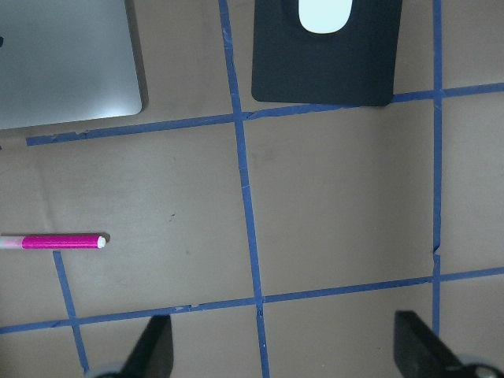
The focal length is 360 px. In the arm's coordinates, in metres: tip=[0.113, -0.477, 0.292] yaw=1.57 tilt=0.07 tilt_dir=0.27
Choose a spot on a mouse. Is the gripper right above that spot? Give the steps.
Mouse: at (325, 13)
Going straight down, the gripper lands at: (259, 197)
Gap right in the picture ≈ 0.076 m
Gap up in the picture ≈ 0.208 m
Picture right, in the arm's axes = (cos(yaw), sin(yaw)) = (cos(1.57), sin(1.57)) = (0.001, 1.000)
Picture up, in the arm's axes = (-sin(yaw), cos(yaw)) = (-1.000, 0.001)
Move = gap right · picture right + gap up · picture up = 0.076 · (0.001, 1.000) + 0.208 · (-1.000, 0.001) = (-0.208, 0.076) m
Goal = tip + move = (0.113, -0.477) + (-0.208, 0.076) = (-0.095, -0.401) m
Length of the move = √((-0.208)² + 0.076²) = 0.221 m
Lined up (within 0.02 m)? 0.221 ≥ 0.02, so no
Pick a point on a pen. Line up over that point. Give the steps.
Pen: at (54, 242)
Going straight down, the gripper lands at: (259, 197)
Gap right in the picture ≈ -0.252 m
Gap up in the picture ≈ -0.047 m
Picture right, in the arm's axes = (cos(yaw), sin(yaw)) = (cos(1.57), sin(1.57)) = (0.001, 1.000)
Picture up, in the arm's axes = (-sin(yaw), cos(yaw)) = (-1.000, 0.001)
Move = gap right · picture right + gap up · picture up = -0.252 · (0.001, 1.000) + (-0.047) · (-1.000, 0.001) = (0.047, -0.252) m
Goal = tip + move = (0.113, -0.477) + (0.047, -0.252) = (0.160, -0.729) m
Length of the move = √(0.047² + (-0.252)²) = 0.256 m
Lined up already (within 0.02 m)? 0.256 ≥ 0.02, so no
